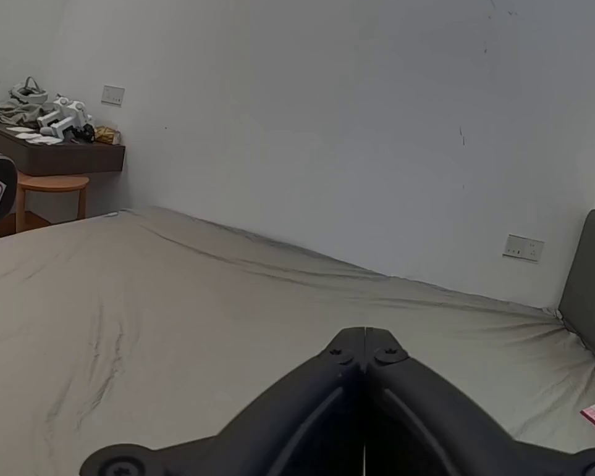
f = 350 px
Input: Which is farther away in this picture, the point at (504, 191) or the point at (204, 82)?
Output: point at (204, 82)
Input: Say which is nearer to the lens: the point at (382, 226) or the point at (83, 359).
Output: point at (83, 359)
Input: Could you estimate how far the point at (257, 267) is from the camera, in m? Number only.
Output: 1.28
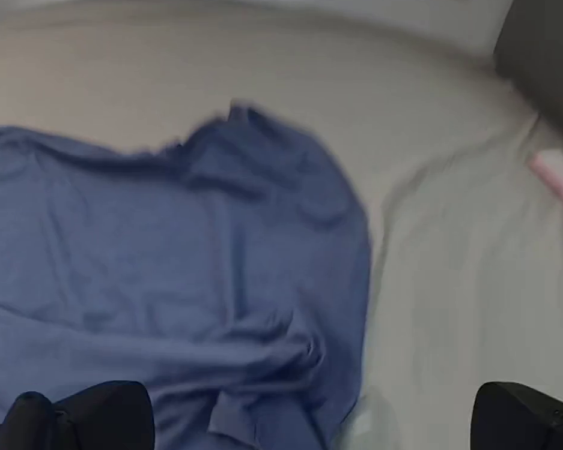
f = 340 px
Input: Which is farther away in this picture, the point at (187, 33) or the point at (280, 365)?
Output: point at (187, 33)
Input: Could you estimate how far the point at (243, 449) is from the camera, in m? Number only.
Output: 0.21
